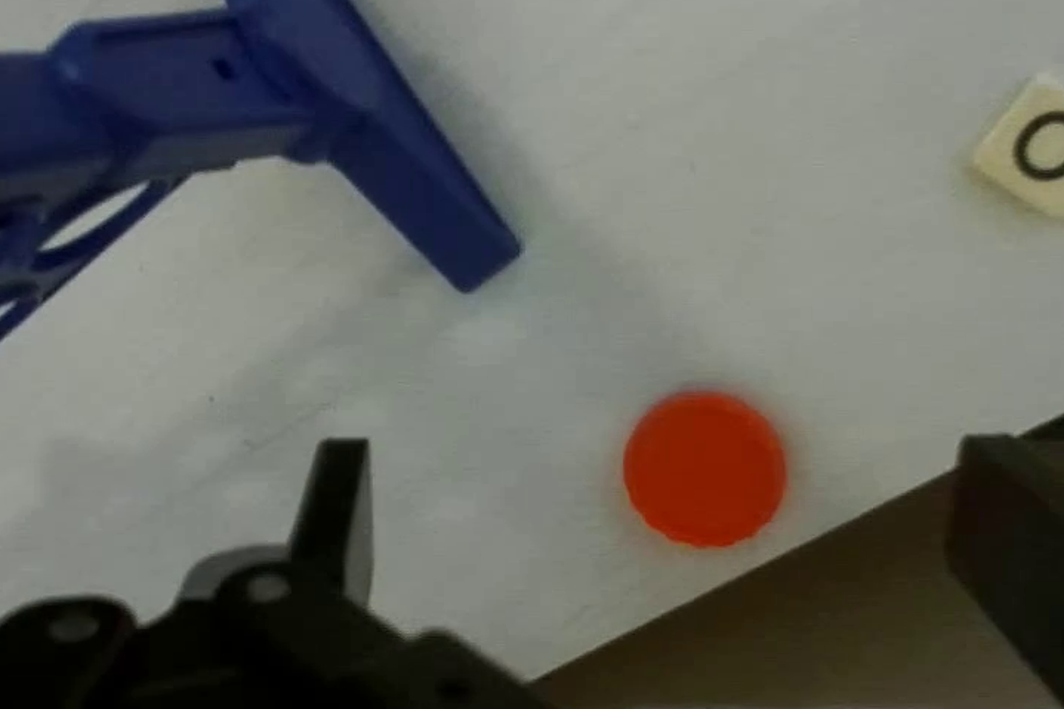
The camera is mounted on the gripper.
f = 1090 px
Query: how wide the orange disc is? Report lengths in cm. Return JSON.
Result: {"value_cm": 3.1}
